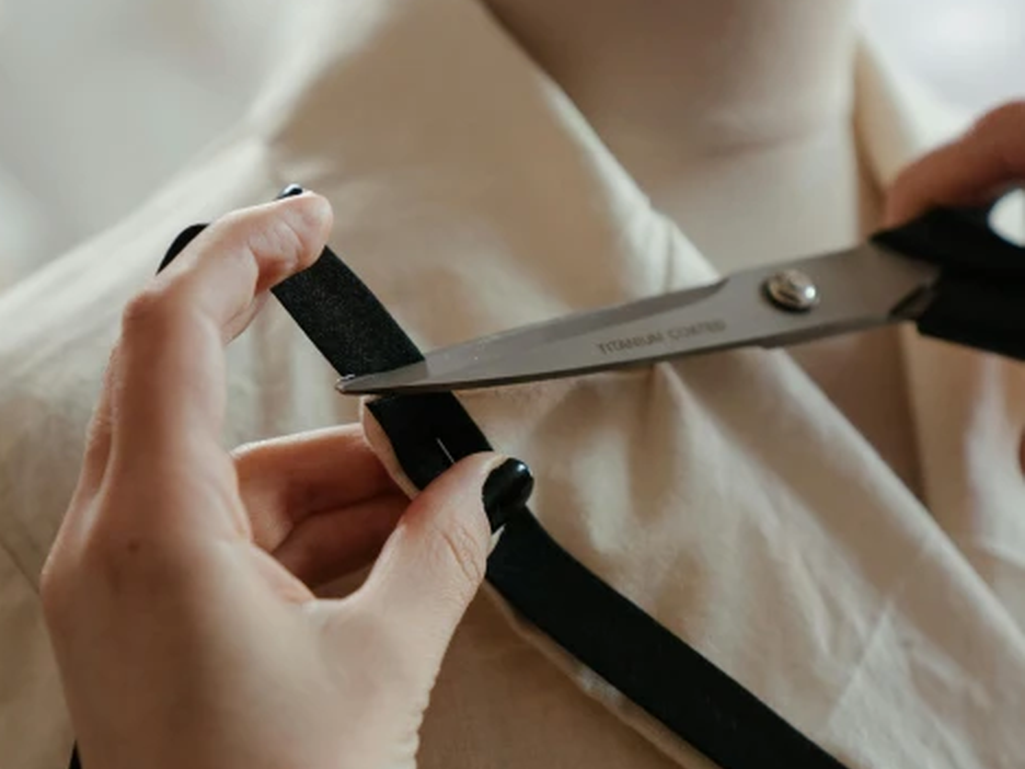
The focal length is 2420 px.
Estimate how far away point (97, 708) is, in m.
0.381
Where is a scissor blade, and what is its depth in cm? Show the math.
Location: (671, 327)
Opposite edges: (342, 388), (934, 274)
Apparent span = sqrt((934 - 342)^2 + (388 - 274)^2) = 603 px
Actual span: about 12.5 cm
Distance from the camera = focal length * actual span / apparent span = 2420 * 12.5 / 603 = 50.2 cm
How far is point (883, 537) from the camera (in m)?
0.506
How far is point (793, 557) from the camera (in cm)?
50.1
